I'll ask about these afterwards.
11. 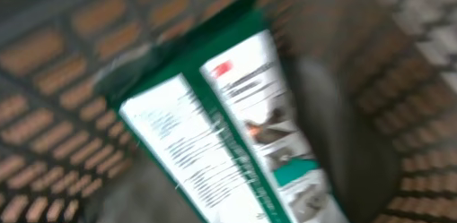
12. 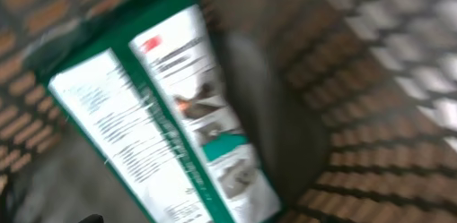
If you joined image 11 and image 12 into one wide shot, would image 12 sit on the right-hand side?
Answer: yes
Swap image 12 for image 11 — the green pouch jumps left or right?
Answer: right
